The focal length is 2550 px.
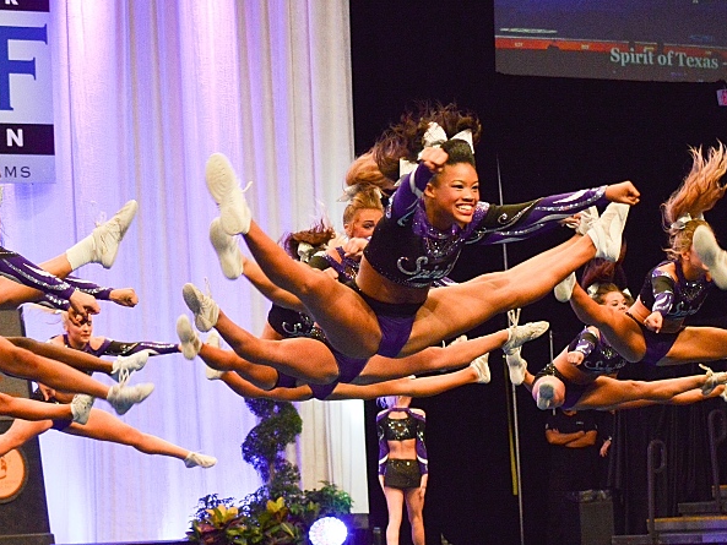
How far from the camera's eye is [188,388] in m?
20.1

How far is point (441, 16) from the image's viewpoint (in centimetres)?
2052

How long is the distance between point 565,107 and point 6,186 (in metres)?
4.80

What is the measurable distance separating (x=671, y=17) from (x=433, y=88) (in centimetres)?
199

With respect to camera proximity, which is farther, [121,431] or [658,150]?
[658,150]

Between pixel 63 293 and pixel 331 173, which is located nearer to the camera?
pixel 63 293

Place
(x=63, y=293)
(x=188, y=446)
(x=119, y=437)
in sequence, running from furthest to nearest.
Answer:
(x=188, y=446), (x=119, y=437), (x=63, y=293)

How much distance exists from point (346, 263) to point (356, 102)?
923 centimetres

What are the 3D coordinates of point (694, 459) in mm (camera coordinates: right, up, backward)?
(2641, -1497, -20297)

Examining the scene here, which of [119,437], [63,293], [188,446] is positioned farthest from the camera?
[188,446]

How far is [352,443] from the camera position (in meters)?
20.7

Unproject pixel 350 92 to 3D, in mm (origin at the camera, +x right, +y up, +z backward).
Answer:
(-112, 1496, -21162)

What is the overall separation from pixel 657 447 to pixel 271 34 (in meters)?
4.63

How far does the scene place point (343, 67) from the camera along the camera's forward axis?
2109cm

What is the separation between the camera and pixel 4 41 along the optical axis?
19336mm

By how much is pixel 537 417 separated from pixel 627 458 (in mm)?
1593

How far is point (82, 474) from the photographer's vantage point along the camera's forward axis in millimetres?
19388

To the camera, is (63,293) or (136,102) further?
(136,102)

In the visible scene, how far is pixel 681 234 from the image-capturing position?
40.2 feet

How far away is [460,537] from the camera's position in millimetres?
20895

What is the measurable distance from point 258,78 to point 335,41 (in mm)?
727

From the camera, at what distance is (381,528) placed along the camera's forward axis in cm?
2103

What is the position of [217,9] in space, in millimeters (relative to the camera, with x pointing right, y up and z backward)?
(-1174, 2121, -20542)
